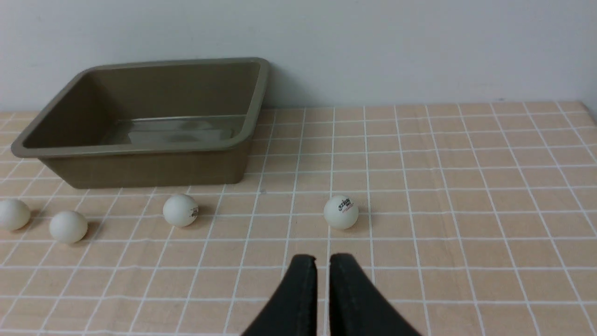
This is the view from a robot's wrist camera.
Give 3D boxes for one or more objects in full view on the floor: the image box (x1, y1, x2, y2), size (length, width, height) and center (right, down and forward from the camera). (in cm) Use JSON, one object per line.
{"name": "white ball", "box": [324, 196, 359, 229], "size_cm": [3.6, 2.4, 3.9], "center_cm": [4.9, 5.7, 47.8]}
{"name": "white ball", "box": [163, 194, 199, 227], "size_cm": [3.7, 2.8, 3.7], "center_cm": [-13.9, 5.6, 51.1]}

